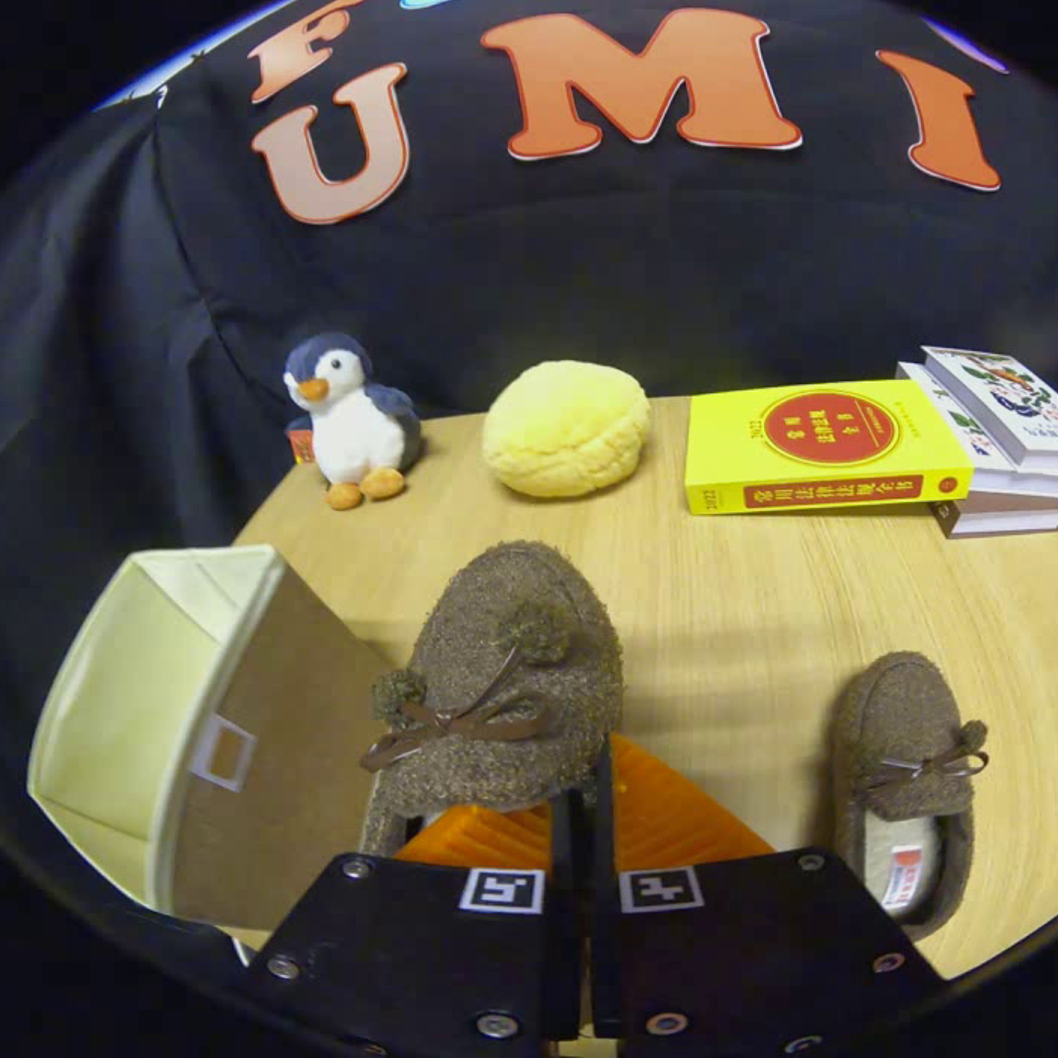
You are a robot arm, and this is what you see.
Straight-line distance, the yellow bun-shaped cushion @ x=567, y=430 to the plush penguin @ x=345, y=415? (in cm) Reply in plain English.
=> Straight-line distance, the yellow bun-shaped cushion @ x=567, y=430 to the plush penguin @ x=345, y=415: 27.4 centimetres.
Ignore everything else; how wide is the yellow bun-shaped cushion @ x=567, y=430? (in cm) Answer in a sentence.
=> Side to side, the width of the yellow bun-shaped cushion @ x=567, y=430 is about 15.7 centimetres.
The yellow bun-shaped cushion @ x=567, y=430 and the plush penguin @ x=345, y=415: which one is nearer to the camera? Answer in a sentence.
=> Of the yellow bun-shaped cushion @ x=567, y=430 and the plush penguin @ x=345, y=415, the camera is closer to the yellow bun-shaped cushion.
